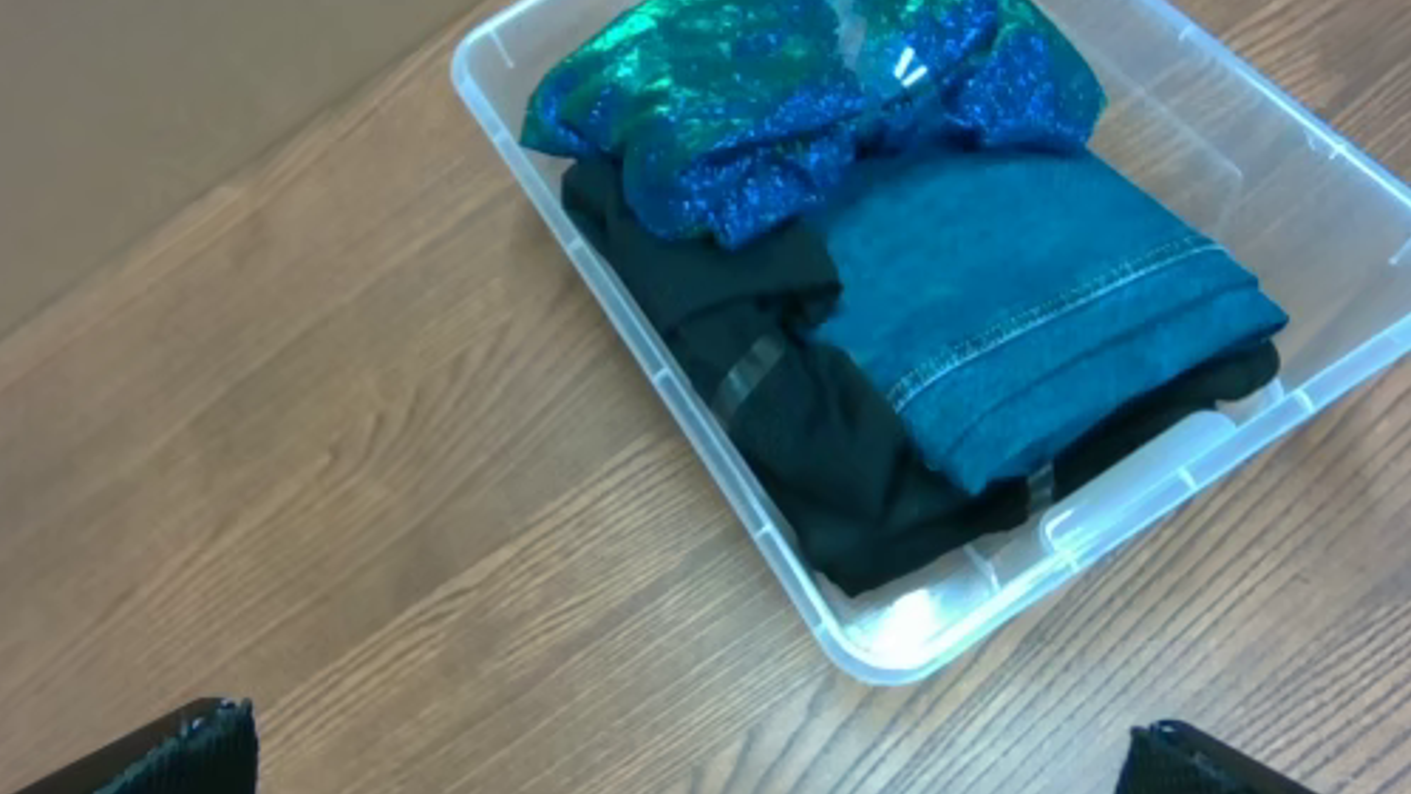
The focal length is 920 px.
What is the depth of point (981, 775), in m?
0.422
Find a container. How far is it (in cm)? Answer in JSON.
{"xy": [1361, 259], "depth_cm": 36.3}
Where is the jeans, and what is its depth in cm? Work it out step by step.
Pixel: (1041, 296)
Edge pixels: (861, 365), (1152, 200)
Size in pixels = sqrt((1152 - 861)**2 + (365 - 200)**2) = 335 px
Physical size ~ 15.2 cm
Distance = focal length * physical size / size in pixels = 920 * 15.2 / 335 = 41.7 cm
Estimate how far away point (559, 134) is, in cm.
45.1
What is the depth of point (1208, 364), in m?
0.394
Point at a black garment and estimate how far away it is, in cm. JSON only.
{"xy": [876, 511], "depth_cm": 39.3}
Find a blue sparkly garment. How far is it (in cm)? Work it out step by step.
Pixel: (845, 43)
Edge pixels: (533, 146), (1032, 5)
Size in pixels = sqrt((1032 - 533)**2 + (146 - 5)**2) = 519 px
Physical size ~ 24.4 cm
Distance = focal length * physical size / size in pixels = 920 * 24.4 / 519 = 43.3 cm
